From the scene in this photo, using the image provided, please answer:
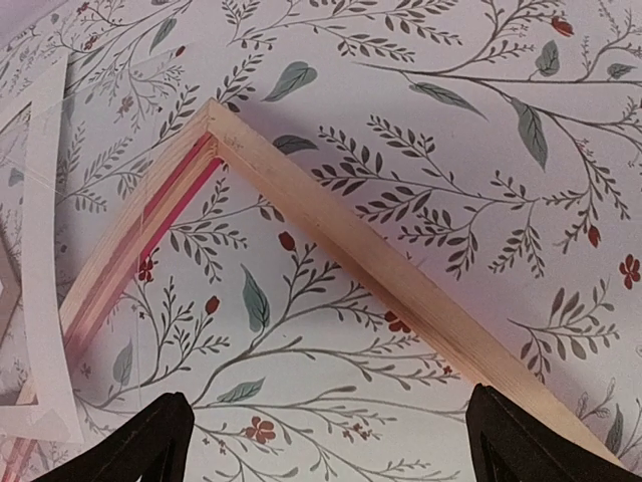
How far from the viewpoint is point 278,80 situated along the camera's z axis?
17.3cm

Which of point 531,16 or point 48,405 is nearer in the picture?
point 531,16

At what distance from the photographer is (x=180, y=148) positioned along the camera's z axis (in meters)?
0.15

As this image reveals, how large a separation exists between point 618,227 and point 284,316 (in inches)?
7.01

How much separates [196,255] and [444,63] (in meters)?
0.17

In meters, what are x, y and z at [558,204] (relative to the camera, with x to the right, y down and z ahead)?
(0.115, -0.017, 0.139)

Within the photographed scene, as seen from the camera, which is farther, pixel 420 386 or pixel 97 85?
pixel 97 85

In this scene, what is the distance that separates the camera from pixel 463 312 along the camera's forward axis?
12.8 centimetres

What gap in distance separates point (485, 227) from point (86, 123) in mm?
264

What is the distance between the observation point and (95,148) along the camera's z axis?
19.3cm

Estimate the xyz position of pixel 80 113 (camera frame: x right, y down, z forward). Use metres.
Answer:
(-0.183, -0.094, 0.202)

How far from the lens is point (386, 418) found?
142 millimetres

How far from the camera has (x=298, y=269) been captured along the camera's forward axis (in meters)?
0.16

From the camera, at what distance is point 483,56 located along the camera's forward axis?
155 mm

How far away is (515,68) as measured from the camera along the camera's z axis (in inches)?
5.93

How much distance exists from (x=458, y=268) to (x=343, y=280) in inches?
2.08

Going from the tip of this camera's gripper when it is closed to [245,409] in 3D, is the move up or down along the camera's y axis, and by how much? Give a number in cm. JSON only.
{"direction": "down", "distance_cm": 3.3}

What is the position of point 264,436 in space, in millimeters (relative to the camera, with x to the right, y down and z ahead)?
(-29, 99, 151)

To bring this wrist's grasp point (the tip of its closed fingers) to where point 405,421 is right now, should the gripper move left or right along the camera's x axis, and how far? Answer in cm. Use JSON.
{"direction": "right", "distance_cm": 3.7}

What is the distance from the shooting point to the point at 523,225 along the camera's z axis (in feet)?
0.47

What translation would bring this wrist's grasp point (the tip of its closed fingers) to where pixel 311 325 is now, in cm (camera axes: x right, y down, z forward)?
(-0.7, -1.3, 6.1)

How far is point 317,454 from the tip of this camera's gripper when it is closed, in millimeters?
75

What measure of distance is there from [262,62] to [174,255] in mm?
119

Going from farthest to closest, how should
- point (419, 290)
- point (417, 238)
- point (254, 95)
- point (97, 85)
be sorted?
point (97, 85), point (254, 95), point (417, 238), point (419, 290)

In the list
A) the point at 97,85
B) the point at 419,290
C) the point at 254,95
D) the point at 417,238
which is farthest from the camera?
the point at 97,85

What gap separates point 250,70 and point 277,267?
0.370 ft

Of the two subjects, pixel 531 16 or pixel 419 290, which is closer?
pixel 419 290
